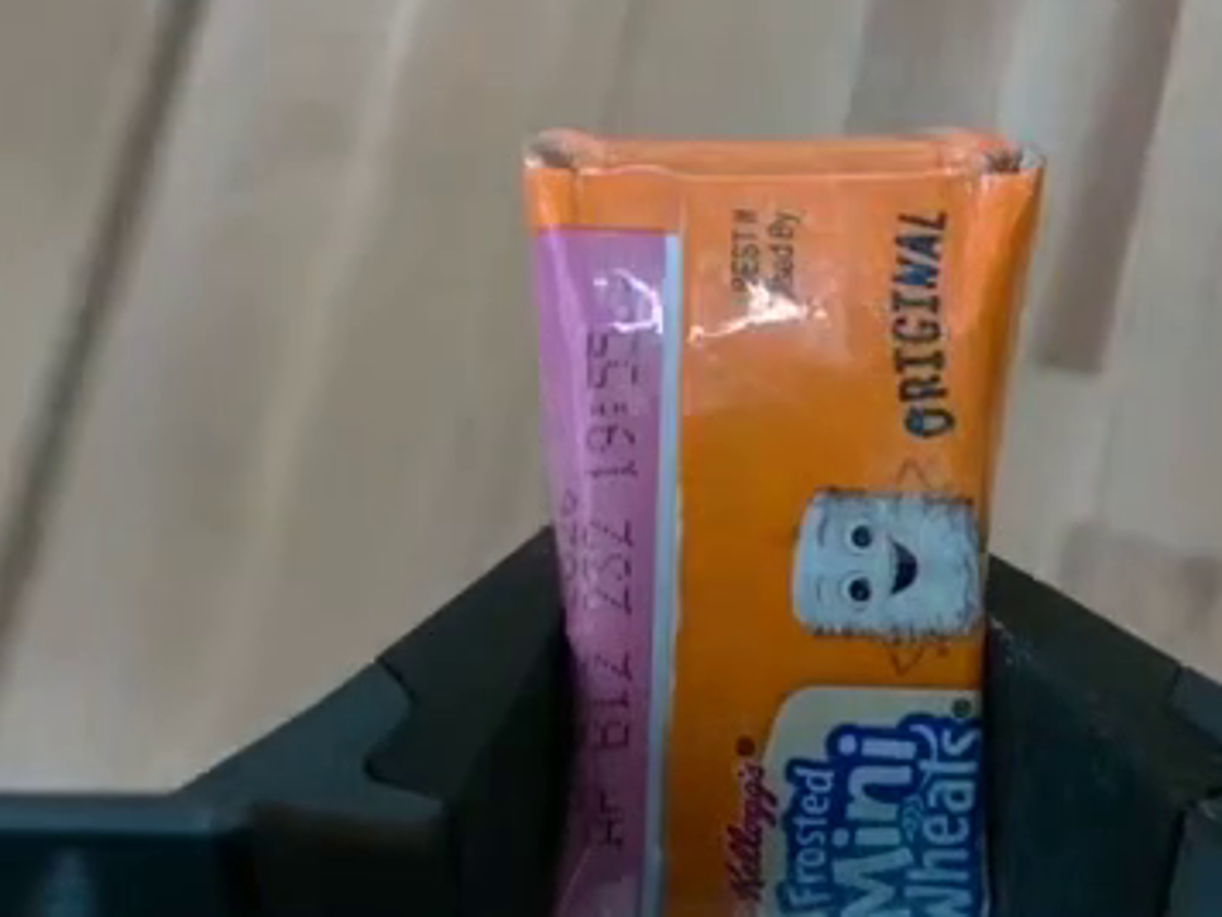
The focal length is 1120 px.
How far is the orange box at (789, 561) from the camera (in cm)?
8.0
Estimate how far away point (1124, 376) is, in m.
0.313
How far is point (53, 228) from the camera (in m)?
0.350
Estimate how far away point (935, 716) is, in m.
0.080
